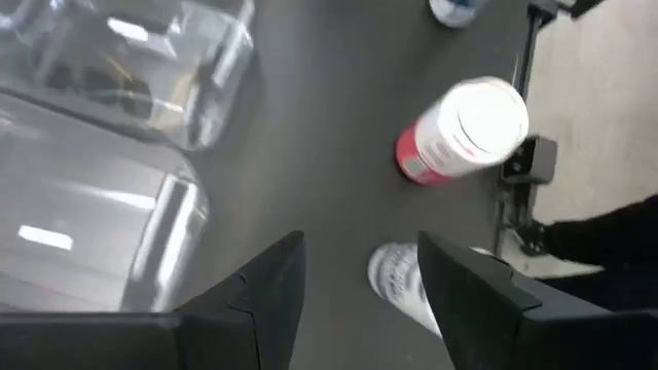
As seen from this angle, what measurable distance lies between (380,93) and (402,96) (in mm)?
24

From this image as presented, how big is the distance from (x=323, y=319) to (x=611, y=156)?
1575 mm

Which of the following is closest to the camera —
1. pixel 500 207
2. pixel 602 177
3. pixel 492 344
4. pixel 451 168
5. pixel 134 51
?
pixel 492 344

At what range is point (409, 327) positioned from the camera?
32.6 cm

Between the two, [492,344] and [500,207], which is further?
[500,207]

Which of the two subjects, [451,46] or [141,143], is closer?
[141,143]

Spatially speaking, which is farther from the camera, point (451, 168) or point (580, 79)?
point (580, 79)

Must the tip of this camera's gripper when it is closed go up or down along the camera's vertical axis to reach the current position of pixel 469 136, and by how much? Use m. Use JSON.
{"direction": "up", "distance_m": 0.057}

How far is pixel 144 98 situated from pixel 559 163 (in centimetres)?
147.0

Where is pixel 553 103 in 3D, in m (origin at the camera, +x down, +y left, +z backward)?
(-0.343, -0.894, -1.331)

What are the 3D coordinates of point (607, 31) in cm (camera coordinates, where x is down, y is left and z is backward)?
(-67.4, -118.1, -141.5)

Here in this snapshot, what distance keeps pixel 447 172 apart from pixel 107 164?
0.301 metres

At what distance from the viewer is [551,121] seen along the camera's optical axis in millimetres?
1321

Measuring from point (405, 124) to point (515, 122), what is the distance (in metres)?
0.122

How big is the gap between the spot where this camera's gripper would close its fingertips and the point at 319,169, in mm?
223

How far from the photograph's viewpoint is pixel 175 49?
31.8 cm

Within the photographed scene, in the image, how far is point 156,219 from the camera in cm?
29.9

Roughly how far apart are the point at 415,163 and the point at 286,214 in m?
0.130

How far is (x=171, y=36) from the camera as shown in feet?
1.046

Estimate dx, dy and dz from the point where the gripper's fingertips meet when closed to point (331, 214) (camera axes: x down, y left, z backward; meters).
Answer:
(0.006, 0.010, -0.216)

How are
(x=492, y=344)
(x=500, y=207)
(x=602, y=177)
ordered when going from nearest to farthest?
(x=492, y=344) < (x=500, y=207) < (x=602, y=177)

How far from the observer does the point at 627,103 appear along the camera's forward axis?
1395mm

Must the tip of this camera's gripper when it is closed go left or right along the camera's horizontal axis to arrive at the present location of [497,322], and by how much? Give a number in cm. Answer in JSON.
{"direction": "right", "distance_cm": 2.1}

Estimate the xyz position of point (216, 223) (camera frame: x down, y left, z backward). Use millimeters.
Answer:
(32, 106, -307)

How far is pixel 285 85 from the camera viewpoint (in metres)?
0.332

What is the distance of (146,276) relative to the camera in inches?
11.49

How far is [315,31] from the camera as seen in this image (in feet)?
1.127
